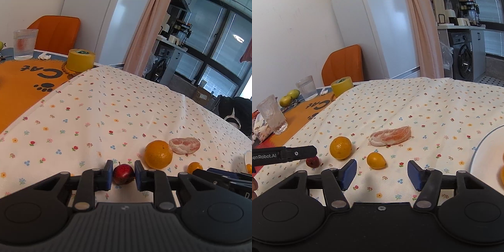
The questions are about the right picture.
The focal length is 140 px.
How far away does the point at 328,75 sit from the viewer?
3.832ft

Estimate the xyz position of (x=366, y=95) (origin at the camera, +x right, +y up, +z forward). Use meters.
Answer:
(-0.035, 0.093, 0.434)

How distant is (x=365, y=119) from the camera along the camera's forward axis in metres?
0.322

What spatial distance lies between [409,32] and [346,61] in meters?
0.542

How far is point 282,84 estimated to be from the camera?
1001mm

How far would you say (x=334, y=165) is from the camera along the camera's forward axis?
233 millimetres

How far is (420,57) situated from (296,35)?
1065 mm

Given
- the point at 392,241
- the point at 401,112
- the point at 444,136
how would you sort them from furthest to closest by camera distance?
the point at 401,112 > the point at 444,136 > the point at 392,241

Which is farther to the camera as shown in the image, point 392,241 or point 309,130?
point 309,130

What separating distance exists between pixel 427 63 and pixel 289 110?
3.384ft

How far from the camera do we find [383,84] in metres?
0.481

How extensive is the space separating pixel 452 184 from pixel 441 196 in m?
0.070

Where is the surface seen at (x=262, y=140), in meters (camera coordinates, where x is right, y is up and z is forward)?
(-0.433, -0.053, 0.413)

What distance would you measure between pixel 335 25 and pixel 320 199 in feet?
4.554

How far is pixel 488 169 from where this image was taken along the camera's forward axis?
129mm

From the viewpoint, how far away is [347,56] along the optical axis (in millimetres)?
1036

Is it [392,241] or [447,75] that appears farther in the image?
[447,75]

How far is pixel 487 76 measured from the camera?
1.896 meters

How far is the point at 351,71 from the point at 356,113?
767 millimetres

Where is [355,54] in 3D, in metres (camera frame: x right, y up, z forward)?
(-0.168, 0.530, 0.968)

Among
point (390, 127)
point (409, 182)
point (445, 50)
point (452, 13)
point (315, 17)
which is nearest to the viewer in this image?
point (409, 182)

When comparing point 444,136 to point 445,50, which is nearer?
point 444,136

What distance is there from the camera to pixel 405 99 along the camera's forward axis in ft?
1.163
